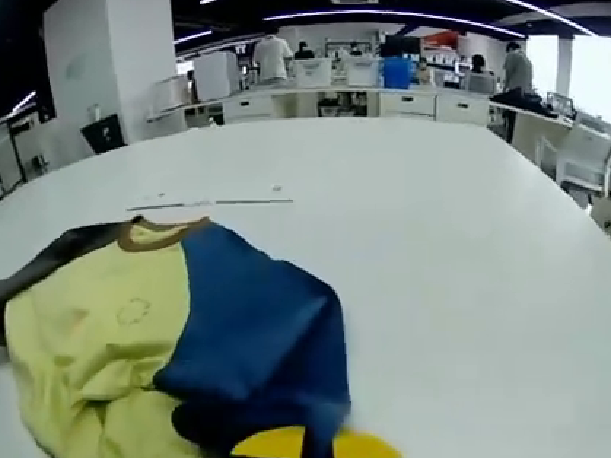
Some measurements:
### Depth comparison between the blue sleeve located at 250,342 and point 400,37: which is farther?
point 400,37

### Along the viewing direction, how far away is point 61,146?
245.8 centimetres

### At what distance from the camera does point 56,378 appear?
14.2 centimetres

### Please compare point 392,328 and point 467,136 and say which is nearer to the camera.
point 392,328

